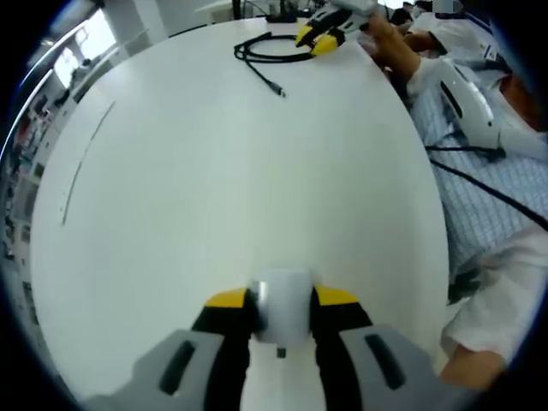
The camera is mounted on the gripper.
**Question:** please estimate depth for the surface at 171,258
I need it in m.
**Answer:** ~0.131 metres

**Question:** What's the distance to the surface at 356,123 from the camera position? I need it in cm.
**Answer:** ~17.2 centimetres

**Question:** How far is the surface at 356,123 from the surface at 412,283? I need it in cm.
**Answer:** ~17.3 centimetres

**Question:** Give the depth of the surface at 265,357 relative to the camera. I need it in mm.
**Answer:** ~104 millimetres

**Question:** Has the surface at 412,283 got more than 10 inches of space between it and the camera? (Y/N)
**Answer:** N

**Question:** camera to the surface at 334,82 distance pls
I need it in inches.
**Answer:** ~7.8 inches

